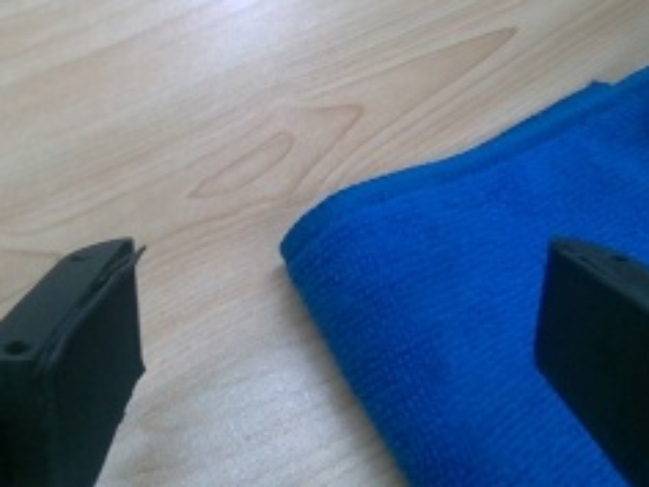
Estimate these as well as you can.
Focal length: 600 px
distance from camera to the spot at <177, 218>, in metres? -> 0.158
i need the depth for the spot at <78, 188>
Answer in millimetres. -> 158
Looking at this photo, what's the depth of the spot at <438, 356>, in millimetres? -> 136
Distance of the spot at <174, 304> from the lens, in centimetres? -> 14.5
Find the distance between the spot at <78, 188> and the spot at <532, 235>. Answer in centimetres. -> 12.2
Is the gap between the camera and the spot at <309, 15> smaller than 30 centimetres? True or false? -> True.
